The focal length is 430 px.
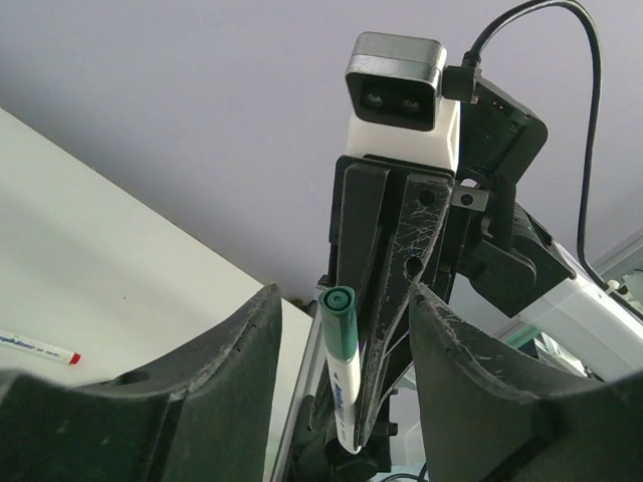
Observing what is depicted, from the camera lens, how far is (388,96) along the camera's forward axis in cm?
19.7

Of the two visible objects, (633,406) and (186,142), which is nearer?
(633,406)

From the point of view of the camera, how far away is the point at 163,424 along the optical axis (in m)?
0.054

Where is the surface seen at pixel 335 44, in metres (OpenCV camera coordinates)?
(0.019, -0.258, 0.565)

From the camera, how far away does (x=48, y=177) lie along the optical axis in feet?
1.904

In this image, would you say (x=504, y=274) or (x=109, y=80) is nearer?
(x=504, y=274)

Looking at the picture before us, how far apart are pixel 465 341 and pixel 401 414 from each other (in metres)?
0.382

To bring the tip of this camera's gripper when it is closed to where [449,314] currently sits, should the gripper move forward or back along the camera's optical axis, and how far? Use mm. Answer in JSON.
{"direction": "back", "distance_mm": 37}

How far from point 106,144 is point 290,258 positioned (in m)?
0.333

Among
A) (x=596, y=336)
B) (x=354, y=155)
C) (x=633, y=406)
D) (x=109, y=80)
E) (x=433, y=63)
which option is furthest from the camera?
(x=109, y=80)

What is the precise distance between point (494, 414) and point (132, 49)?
676mm

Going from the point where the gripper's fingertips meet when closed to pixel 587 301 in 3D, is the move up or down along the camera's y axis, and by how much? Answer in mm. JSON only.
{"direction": "down", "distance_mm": 26}

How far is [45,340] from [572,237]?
0.701m

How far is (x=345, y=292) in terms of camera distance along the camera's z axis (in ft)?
0.475

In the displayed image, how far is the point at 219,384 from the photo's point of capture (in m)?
0.076

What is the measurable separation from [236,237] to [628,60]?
0.615 m

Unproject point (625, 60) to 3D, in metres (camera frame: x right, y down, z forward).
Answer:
(0.389, -0.231, 0.524)

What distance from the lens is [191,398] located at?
64mm

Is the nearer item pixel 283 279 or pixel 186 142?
pixel 186 142

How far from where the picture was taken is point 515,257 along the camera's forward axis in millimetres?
282

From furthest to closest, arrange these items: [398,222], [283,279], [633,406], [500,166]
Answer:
[283,279] > [500,166] > [398,222] > [633,406]

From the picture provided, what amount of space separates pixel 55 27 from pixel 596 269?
2.831 feet

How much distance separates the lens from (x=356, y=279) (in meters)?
0.205

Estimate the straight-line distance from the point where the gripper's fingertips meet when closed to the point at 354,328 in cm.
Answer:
1.3

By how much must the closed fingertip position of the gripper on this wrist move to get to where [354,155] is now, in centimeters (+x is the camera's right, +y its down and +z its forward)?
(0.9, -6.4, 8.0)

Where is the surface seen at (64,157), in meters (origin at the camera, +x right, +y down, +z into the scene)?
(-0.357, -0.117, 0.624)

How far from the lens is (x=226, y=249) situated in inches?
29.36
